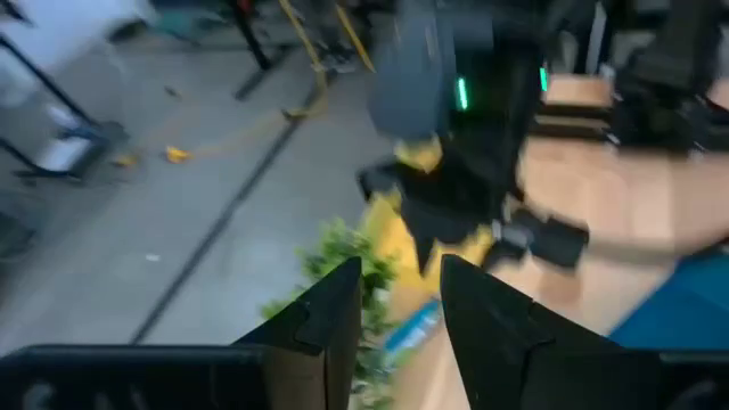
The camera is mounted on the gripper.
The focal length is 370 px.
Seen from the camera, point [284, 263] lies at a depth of 168 cm.
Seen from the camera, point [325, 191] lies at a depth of 189 cm.
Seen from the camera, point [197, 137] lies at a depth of 255 cm.
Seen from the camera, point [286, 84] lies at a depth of 266 cm.
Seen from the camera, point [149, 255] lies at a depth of 195 cm.
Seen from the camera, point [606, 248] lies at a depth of 48 cm.
